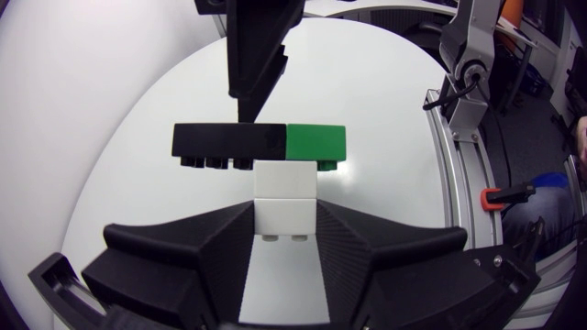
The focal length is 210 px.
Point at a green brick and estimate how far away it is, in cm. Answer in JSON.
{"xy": [315, 141], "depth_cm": 11.0}
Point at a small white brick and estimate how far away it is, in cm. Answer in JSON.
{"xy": [284, 215], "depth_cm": 10.1}
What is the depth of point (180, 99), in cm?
51.9
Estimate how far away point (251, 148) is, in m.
0.11
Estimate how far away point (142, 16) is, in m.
0.56
